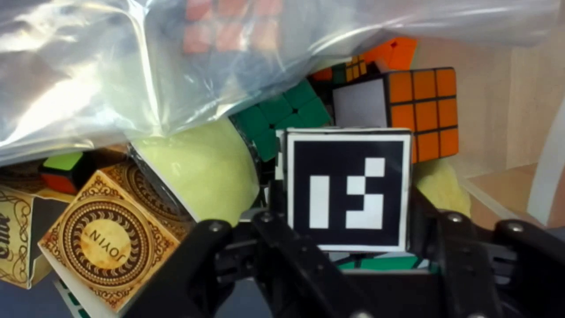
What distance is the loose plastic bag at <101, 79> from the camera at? 0.157 m
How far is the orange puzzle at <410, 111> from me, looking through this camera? 0.191 m
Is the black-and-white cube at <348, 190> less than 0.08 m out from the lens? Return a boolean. False
